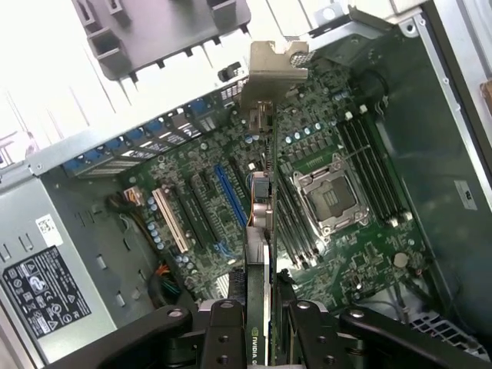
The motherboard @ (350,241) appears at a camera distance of 0.396 metres.
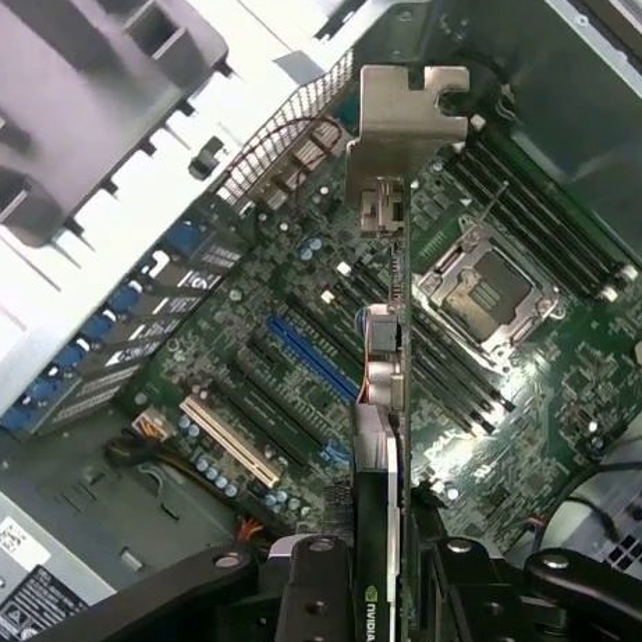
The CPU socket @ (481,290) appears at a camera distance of 0.386 metres.
